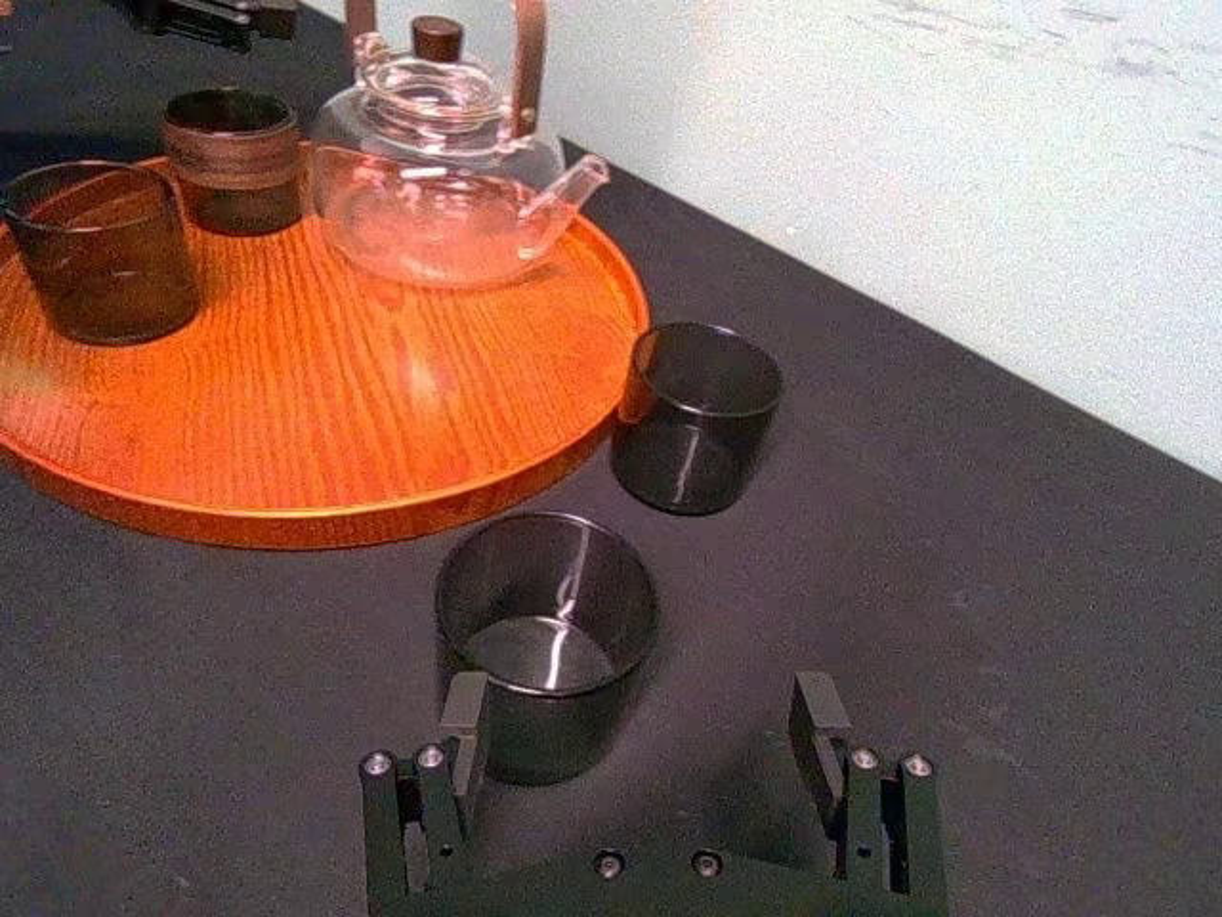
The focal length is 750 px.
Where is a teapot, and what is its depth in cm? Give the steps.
Location: (440, 182)
Edge pixels: (311, 193), (538, 126)
Size in pixels = √((538 - 311)² + (193 - 126)²) = 237 px
Real size ≈ 12.7 cm
Distance = focal length × real size / size in pixels = 750 × 12.7 / 237 = 40.2 cm
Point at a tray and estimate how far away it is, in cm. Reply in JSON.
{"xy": [337, 405], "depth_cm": 33.7}
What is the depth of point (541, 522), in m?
0.25
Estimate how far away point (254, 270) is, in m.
0.40
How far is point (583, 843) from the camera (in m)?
0.22
